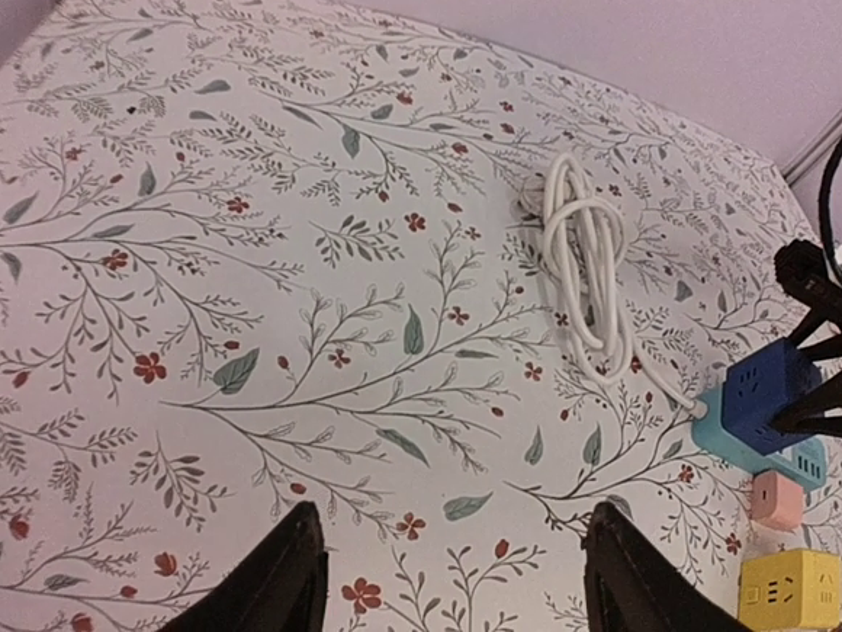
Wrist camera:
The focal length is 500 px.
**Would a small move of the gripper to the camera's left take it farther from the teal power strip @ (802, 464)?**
yes

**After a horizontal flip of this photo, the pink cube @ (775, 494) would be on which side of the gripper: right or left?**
left

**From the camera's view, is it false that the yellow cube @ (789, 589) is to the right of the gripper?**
no

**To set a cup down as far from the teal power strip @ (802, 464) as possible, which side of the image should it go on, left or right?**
left

